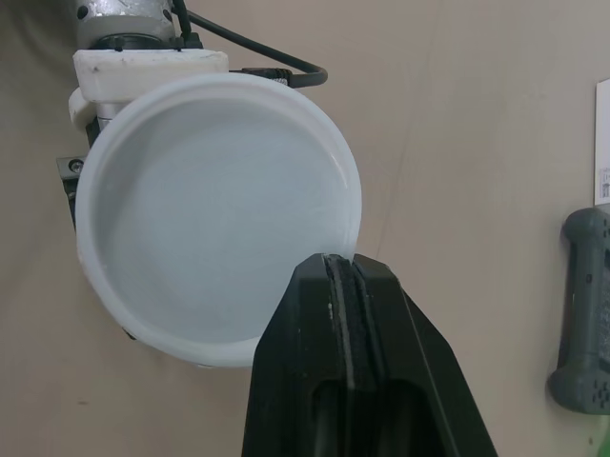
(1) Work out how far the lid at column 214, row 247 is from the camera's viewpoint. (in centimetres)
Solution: I'd estimate 10.0 centimetres.
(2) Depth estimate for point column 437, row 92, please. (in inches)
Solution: About 13.8 inches from the camera.
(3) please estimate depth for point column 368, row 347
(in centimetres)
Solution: It's 6.2 centimetres away.
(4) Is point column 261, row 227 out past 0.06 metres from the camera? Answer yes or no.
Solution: Yes.
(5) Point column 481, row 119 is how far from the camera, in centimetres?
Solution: I'd say 37.5 centimetres.
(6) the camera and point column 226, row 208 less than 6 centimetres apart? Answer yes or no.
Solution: No.
